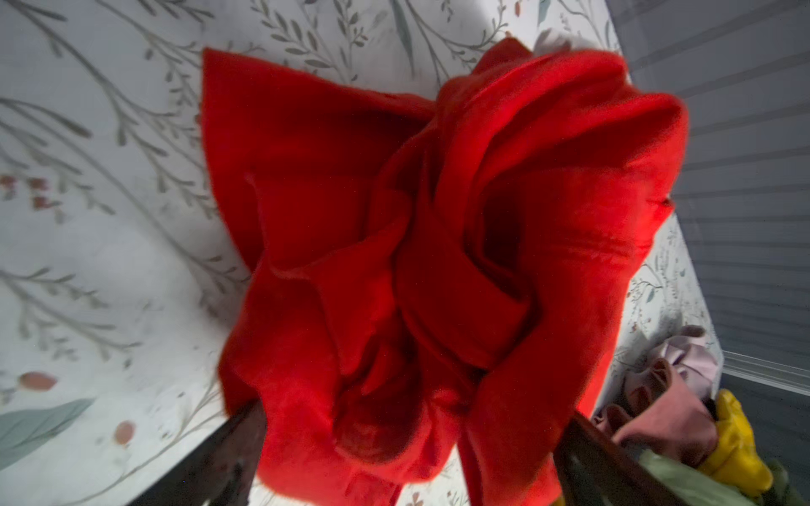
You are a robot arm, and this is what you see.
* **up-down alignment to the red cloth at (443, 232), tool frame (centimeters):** 5.2 up
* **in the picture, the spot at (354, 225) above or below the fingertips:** above
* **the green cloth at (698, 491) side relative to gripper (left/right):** right
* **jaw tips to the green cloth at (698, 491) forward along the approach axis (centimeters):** 7.0
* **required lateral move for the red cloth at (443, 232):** right
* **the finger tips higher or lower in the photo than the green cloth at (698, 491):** higher
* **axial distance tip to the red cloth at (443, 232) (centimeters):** 2.3
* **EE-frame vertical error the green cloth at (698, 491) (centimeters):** 19.9 down
